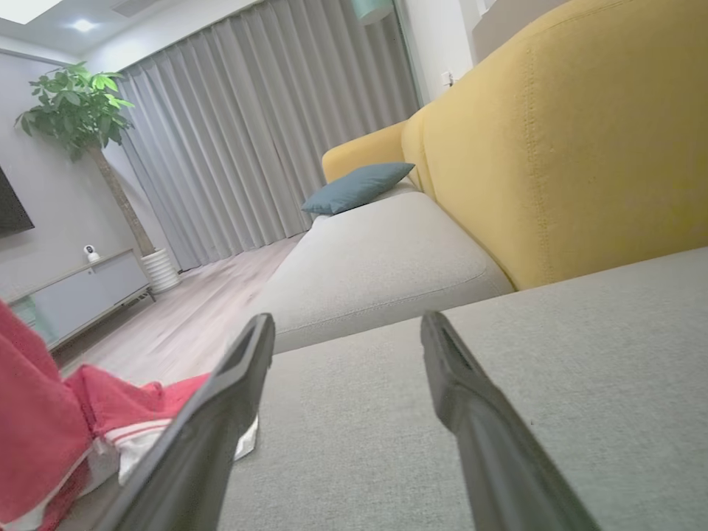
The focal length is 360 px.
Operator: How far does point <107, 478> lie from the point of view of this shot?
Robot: 0.32 meters
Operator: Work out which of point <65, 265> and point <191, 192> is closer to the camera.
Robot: Point <65, 265>
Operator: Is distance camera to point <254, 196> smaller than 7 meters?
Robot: Yes
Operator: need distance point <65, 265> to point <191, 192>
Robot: 1.49 meters
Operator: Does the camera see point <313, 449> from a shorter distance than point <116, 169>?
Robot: Yes
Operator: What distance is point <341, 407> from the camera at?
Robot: 0.31 meters
